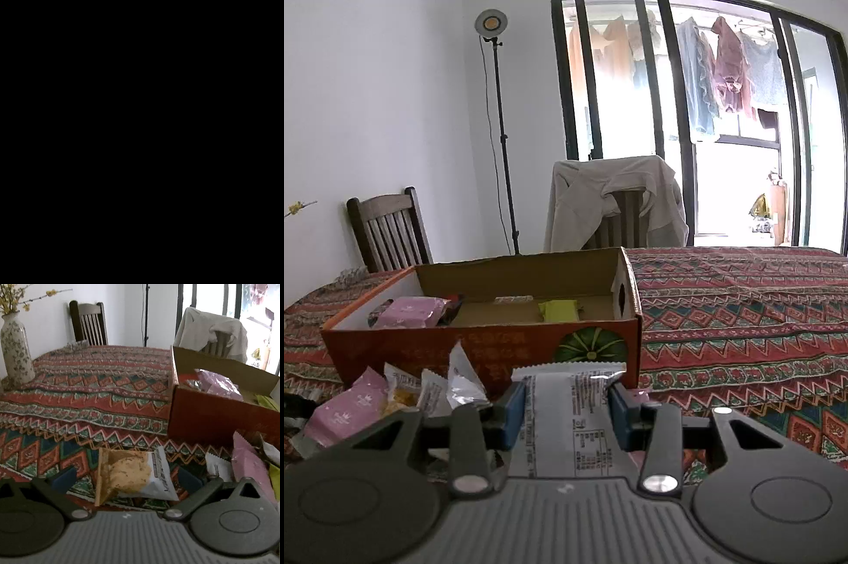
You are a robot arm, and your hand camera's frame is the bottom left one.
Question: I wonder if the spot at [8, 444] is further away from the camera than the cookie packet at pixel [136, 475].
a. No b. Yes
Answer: b. Yes

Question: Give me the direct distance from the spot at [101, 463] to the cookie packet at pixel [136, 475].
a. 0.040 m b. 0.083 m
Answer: a. 0.040 m

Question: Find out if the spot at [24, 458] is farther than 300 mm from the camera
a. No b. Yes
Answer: a. No

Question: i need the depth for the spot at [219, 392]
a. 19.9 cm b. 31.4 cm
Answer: a. 19.9 cm

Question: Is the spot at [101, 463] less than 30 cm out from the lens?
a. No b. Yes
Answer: b. Yes

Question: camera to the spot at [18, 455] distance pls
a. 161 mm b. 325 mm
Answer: a. 161 mm

